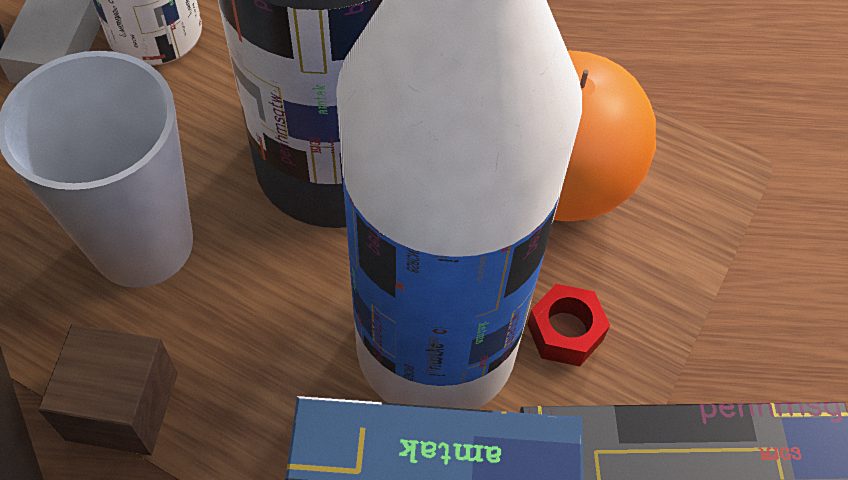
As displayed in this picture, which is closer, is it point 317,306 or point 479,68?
point 479,68

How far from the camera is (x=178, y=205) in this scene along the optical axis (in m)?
0.433

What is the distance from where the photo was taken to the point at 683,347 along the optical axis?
0.460 metres

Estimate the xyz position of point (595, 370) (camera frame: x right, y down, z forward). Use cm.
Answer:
(8.1, 6.1, 45.3)

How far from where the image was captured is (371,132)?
0.279 meters

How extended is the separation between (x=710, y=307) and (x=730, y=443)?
116 mm

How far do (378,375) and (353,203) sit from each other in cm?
12.7

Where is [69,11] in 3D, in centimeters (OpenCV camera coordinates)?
(-19.5, -12.6, 53.0)

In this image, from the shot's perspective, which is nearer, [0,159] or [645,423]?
[645,423]

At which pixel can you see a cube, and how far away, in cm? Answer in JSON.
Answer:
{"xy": [109, 389], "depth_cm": 40.0}

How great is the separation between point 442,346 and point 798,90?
0.297 metres

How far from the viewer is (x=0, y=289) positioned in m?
0.466

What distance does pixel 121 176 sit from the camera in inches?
14.91

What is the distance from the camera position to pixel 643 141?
1.463ft

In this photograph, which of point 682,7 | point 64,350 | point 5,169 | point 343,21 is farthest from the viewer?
point 682,7

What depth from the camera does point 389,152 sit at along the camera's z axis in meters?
0.277

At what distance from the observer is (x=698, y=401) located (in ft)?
1.471

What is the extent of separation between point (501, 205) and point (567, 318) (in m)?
0.191

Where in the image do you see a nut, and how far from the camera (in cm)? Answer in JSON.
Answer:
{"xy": [577, 307], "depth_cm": 45.9}
